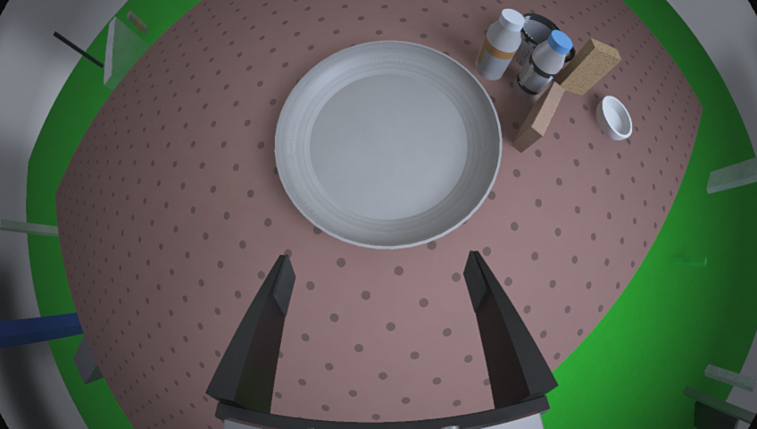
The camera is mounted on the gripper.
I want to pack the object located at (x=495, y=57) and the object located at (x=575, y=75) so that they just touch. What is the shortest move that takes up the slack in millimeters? 99
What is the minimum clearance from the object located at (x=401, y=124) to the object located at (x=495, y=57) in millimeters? 38
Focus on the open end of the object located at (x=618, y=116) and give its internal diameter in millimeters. 67
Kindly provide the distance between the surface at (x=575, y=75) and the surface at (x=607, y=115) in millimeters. 108
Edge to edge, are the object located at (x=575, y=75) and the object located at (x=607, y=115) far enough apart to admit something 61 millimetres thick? no
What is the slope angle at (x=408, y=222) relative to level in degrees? 34
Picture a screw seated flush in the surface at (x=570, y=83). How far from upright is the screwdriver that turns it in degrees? 90
